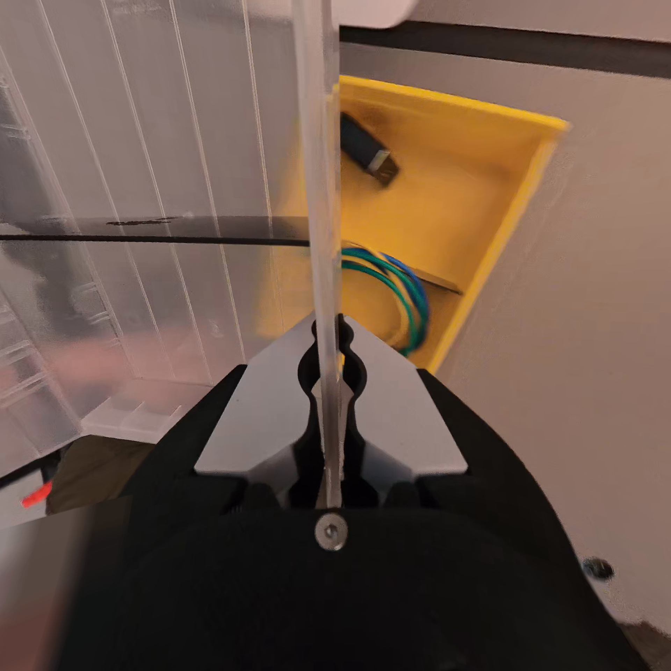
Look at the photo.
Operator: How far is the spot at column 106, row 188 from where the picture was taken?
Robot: 0.17 m
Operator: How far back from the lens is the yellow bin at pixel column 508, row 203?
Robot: 0.25 m
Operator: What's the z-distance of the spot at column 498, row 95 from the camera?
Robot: 0.29 m
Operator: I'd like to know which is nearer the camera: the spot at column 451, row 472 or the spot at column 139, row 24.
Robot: The spot at column 451, row 472
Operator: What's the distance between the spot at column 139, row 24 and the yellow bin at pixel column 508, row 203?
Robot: 0.27 m
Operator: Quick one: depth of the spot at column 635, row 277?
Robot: 0.29 m
